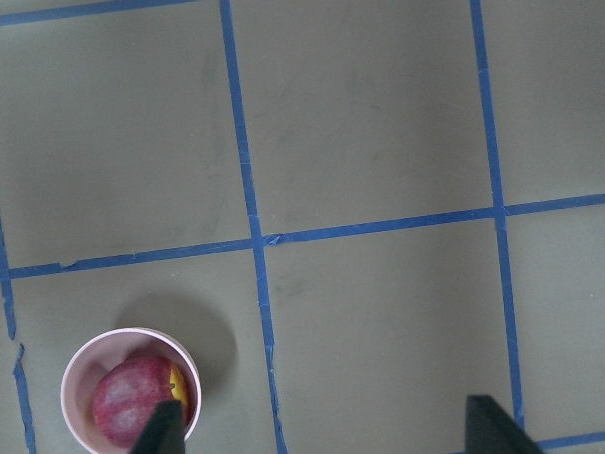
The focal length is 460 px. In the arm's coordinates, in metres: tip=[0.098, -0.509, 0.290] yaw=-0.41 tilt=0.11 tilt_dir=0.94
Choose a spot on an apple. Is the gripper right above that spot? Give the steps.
Apple: at (128, 394)
Where the gripper would land: (295, 304)
Offset right in the image ≈ -0.142 m
Offset up in the image ≈ -0.064 m
Image right, in the arm's axes = (cos(yaw), sin(yaw)) = (cos(-0.41), sin(-0.41)) = (0.917, -0.399)
Image up, in the arm's axes = (-sin(yaw), cos(yaw)) = (0.399, 0.917)
Move = offset right × image right + offset up × image up = -0.142 × (0.917, -0.399) + (-0.064) × (0.399, 0.917) = (-0.156, -0.002) m
Goal = tip + move = (0.098, -0.509) + (-0.156, -0.002) = (-0.058, -0.511) m
Length of the move = √((-0.156)² + (-0.002)²) = 0.156 m
Lined up (within 0.02 m)? 0.156 ≥ 0.02, so no
